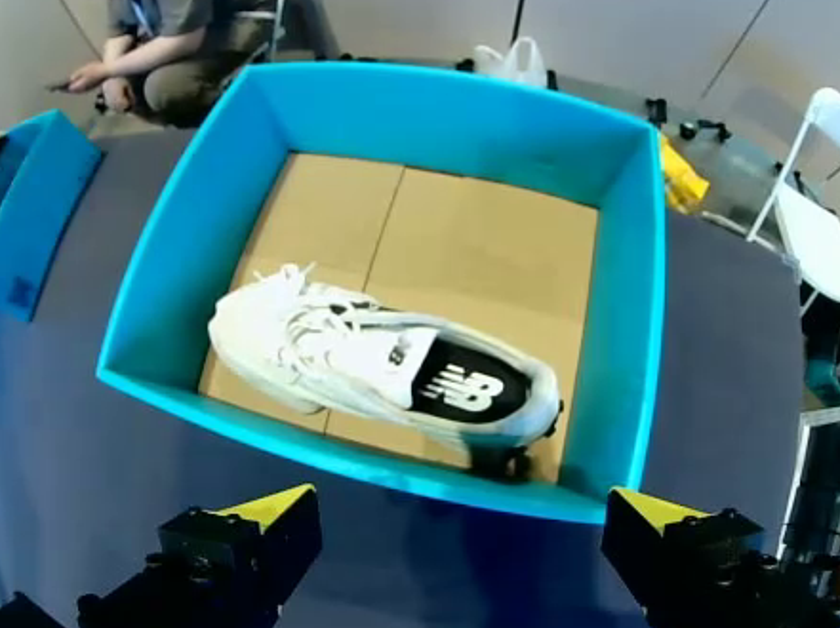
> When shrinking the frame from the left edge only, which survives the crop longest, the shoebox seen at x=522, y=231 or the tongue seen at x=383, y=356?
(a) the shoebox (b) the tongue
a
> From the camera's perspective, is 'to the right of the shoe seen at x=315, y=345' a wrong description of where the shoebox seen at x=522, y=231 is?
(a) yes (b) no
b
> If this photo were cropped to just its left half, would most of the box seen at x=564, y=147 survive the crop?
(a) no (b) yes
a
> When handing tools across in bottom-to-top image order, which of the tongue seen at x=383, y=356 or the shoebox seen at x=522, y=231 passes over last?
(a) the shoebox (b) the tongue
a
